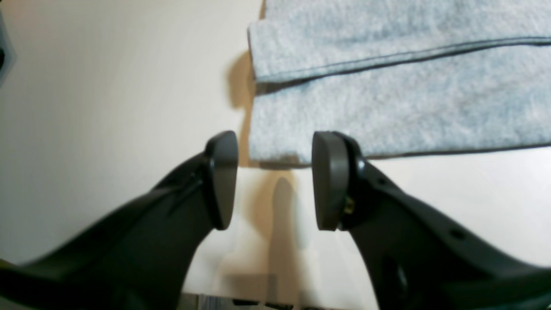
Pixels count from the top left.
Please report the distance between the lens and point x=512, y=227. 11.4cm
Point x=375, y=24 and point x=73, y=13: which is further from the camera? Point x=73, y=13
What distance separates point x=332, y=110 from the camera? 14.9cm
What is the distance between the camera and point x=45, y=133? 24.0cm
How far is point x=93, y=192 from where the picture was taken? 20.8cm
